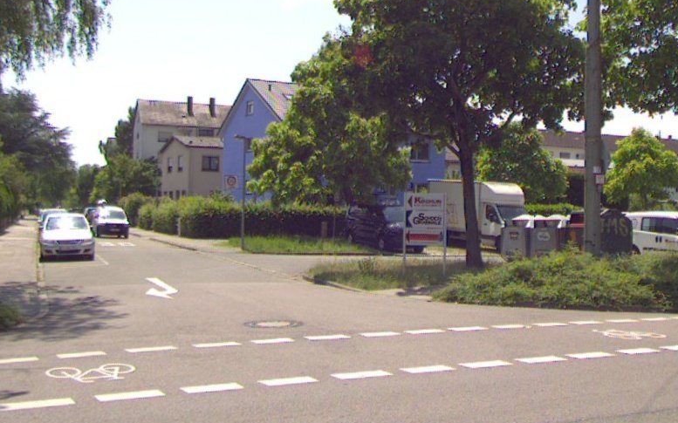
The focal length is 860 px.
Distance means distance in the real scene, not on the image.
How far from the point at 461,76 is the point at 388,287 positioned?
8885mm

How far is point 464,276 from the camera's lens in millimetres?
16033

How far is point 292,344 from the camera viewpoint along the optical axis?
9076 mm

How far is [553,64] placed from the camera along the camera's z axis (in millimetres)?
23277

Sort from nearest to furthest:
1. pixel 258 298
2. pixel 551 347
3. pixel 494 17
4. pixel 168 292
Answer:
pixel 551 347, pixel 258 298, pixel 168 292, pixel 494 17

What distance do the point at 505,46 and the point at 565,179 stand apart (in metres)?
34.7

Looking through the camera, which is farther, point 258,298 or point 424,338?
point 258,298

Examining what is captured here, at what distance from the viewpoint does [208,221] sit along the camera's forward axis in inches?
1832

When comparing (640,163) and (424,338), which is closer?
(424,338)

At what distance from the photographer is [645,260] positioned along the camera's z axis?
15.5m

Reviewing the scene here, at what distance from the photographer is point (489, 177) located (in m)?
39.4

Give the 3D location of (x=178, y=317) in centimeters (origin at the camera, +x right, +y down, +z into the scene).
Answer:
(-215, 137, 1177)

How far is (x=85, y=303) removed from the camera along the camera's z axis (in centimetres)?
1383

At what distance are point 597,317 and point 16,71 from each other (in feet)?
41.6

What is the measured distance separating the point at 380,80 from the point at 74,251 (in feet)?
40.3

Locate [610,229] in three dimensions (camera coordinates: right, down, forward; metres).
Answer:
(8.15, 0.52, 25.34)

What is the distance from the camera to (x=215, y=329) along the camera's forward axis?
10467 mm

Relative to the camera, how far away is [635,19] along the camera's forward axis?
1619 cm

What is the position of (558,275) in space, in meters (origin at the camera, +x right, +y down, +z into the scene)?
(3.94, 1.09, 15.18)

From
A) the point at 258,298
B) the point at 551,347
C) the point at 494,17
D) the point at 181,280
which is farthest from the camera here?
the point at 494,17

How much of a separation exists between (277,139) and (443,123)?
16.5 metres

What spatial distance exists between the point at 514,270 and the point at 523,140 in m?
31.3

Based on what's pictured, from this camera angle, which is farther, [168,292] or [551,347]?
[168,292]
